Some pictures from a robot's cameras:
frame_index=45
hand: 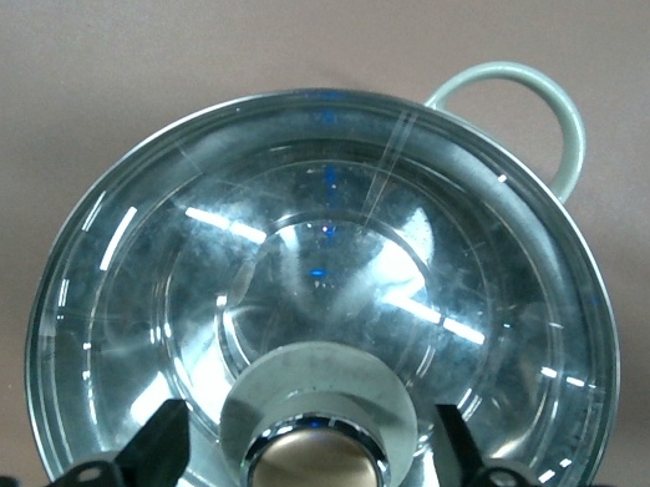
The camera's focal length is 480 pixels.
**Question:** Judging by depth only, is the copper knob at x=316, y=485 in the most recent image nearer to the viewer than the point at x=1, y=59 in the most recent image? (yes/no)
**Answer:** Yes

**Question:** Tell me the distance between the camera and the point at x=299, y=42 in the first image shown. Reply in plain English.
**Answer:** The estimated depth of the point at x=299, y=42 in the first image shown from the camera is 0.304 meters.

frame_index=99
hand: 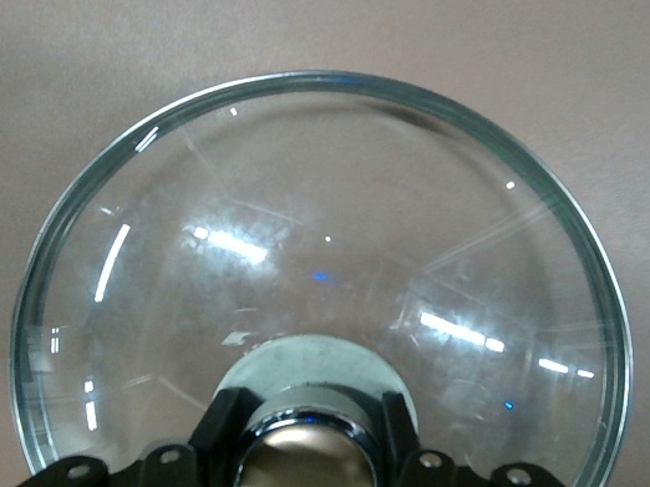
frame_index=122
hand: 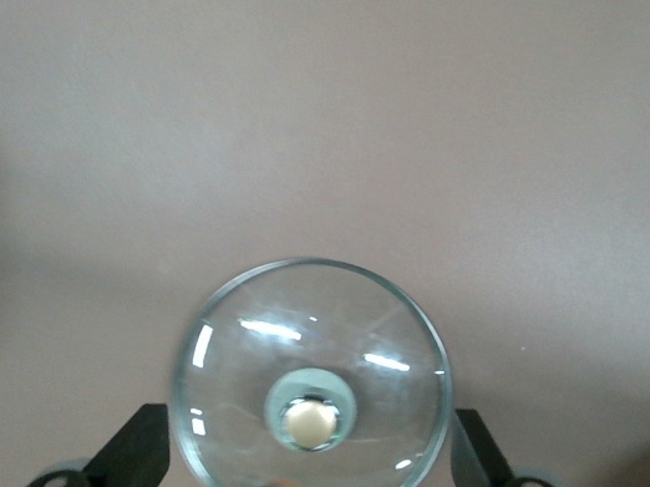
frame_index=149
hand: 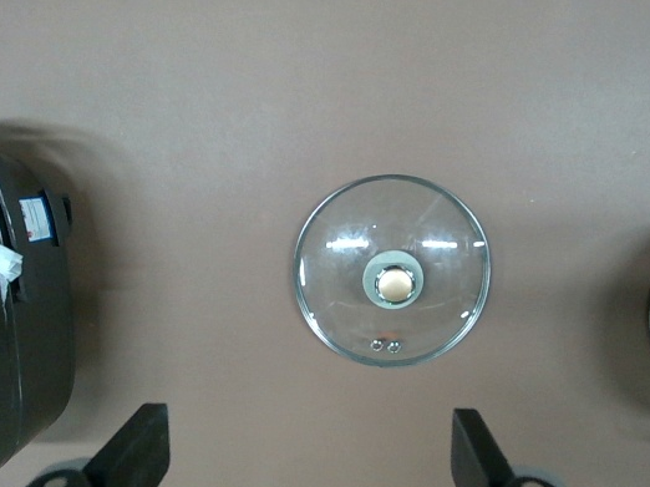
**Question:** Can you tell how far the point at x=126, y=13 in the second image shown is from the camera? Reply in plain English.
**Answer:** The point at x=126, y=13 in the second image shown has a depth from the camera of 0.201 meters.

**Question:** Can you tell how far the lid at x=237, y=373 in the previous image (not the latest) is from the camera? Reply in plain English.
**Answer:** The image puts the lid at x=237, y=373 in the previous image (not the latest) at a depth of 0.415 meters.

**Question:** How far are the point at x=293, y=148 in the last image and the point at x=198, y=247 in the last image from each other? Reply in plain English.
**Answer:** The real-world distance between the point at x=293, y=148 in the last image and the point at x=198, y=247 in the last image is approximately 0.168 meters.

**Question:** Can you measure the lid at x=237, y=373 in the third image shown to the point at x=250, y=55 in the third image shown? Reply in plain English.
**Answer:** The Euclidean distance from the lid at x=237, y=373 in the third image shown to the point at x=250, y=55 in the third image shown measures 0.271 meters.

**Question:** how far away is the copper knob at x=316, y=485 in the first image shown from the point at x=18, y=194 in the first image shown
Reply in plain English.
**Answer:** distance from the point at x=18, y=194 in the first image shown to the copper knob at x=316, y=485 in the first image shown is roughly 0.287 meters

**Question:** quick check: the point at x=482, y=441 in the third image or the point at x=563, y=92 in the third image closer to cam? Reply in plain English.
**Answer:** Depth-wise, of the point at x=482, y=441 in the third image and the point at x=563, y=92 in the third image, the nearer is the point at x=482, y=441 in the third image.

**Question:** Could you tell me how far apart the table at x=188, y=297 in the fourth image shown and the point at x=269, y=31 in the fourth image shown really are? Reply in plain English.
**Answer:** Measured point to point, the table at x=188, y=297 in the fourth image shown and the point at x=269, y=31 in the fourth image shown are 0.334 meters apart.

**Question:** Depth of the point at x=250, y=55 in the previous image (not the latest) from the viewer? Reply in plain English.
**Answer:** Measured from the camera, the point at x=250, y=55 in the previous image (not the latest) is 0.412 meters away.

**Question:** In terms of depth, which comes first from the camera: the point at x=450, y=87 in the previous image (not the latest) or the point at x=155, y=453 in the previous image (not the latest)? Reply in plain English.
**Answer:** Out of the point at x=450, y=87 in the previous image (not the latest) and the point at x=155, y=453 in the previous image (not the latest), closest to the camera is the point at x=155, y=453 in the previous image (not the latest).

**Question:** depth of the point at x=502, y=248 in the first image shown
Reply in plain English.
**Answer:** Measured from the camera, the point at x=502, y=248 in the first image shown is 0.207 meters away.

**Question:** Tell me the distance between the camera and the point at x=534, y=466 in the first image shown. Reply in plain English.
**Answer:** In camera coordinates, the point at x=534, y=466 in the first image shown has a depth of 0.210 meters.

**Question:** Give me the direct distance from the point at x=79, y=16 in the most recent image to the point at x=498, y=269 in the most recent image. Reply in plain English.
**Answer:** Measured point to point, the point at x=79, y=16 in the most recent image and the point at x=498, y=269 in the most recent image are 0.583 meters apart.

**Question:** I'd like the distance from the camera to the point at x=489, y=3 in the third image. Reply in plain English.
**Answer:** Looking through the camera, the point at x=489, y=3 in the third image is about 0.412 meters away.

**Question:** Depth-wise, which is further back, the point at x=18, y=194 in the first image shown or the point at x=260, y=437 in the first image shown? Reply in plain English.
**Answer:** Of the pair the point at x=18, y=194 in the first image shown and the point at x=260, y=437 in the first image shown, the one farther out is the point at x=18, y=194 in the first image shown.

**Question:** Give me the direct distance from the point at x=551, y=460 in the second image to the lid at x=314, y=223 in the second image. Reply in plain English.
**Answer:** The real-world distance between the point at x=551, y=460 in the second image and the lid at x=314, y=223 in the second image is approximately 0.149 meters.

